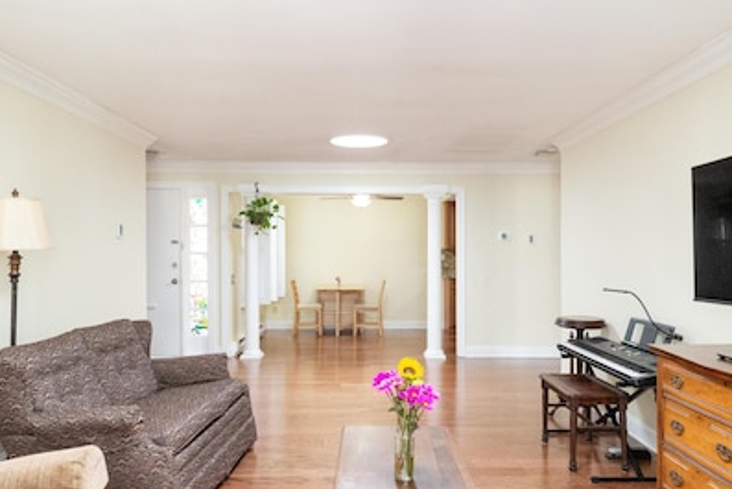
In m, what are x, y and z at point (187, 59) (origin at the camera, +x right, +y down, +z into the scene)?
(-0.98, -1.01, 2.93)

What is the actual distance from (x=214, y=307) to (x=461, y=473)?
189 inches

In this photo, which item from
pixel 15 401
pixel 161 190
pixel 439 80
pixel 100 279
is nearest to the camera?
pixel 15 401

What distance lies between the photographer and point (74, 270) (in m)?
3.72

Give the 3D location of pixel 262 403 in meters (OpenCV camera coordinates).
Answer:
(-0.88, 1.35, 4.56)

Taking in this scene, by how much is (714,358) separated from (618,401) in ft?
2.88

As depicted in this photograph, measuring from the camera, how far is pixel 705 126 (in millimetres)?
3001

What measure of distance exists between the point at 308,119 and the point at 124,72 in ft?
4.71

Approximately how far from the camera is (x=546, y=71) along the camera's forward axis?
3145 millimetres

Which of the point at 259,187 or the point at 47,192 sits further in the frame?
the point at 259,187

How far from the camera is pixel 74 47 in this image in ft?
9.03

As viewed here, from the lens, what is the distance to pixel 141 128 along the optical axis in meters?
4.50

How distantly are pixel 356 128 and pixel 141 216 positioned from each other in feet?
6.87

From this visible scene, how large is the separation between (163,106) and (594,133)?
132 inches

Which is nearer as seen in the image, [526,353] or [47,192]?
[47,192]

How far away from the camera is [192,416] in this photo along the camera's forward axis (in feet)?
8.80

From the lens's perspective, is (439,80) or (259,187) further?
(259,187)

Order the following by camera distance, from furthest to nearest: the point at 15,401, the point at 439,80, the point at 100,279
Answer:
1. the point at 100,279
2. the point at 439,80
3. the point at 15,401

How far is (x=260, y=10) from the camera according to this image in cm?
233

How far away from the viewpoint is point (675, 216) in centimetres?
324

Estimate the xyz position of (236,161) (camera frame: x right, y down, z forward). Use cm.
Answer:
(-148, -95, 613)

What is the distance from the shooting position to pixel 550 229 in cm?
630

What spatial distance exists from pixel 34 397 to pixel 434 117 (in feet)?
10.3
